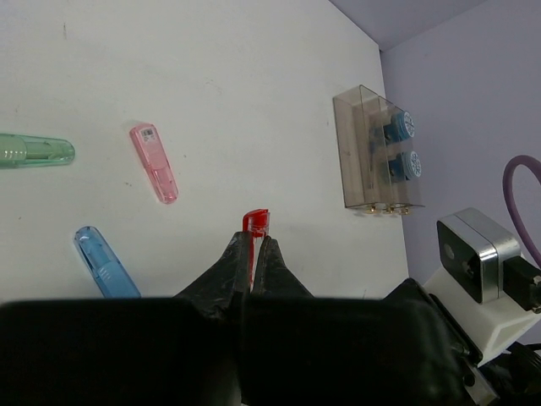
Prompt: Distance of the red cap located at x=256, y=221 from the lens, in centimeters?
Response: Approximately 14.2 cm

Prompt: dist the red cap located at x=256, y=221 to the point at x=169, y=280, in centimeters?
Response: Approximately 23.6 cm

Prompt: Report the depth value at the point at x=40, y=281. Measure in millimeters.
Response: Approximately 264 mm

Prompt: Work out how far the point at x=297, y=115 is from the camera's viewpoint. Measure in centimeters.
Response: Approximately 55.4 cm

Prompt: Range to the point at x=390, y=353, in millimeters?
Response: Approximately 31 mm

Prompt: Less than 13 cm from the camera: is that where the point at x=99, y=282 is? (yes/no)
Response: No

